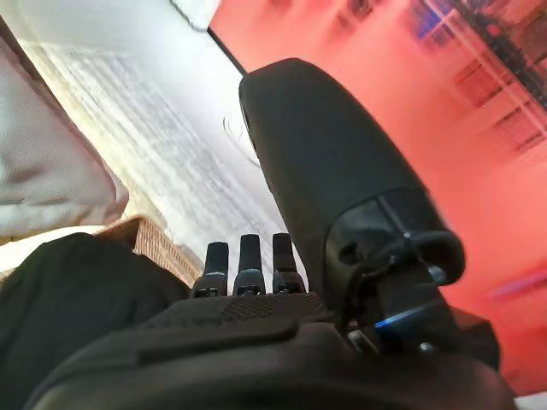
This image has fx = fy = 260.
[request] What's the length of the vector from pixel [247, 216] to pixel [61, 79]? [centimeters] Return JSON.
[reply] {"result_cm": 104.0}
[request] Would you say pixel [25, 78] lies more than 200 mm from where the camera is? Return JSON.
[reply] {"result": true}
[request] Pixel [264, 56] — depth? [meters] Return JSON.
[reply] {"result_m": 2.399}
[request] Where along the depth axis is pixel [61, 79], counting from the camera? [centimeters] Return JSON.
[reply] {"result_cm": 114.4}
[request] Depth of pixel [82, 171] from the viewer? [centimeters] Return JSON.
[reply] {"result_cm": 54.0}
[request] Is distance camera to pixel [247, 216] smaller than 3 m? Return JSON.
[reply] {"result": true}
